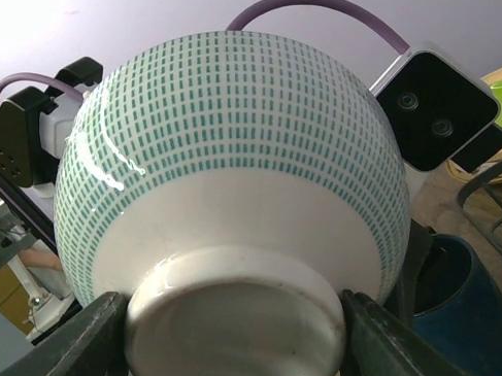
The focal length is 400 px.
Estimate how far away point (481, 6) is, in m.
0.693
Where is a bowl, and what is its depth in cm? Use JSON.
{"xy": [232, 189], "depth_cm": 8.2}
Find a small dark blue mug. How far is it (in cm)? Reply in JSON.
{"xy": [465, 319], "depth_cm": 27.6}
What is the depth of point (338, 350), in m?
0.083
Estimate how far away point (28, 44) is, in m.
0.738
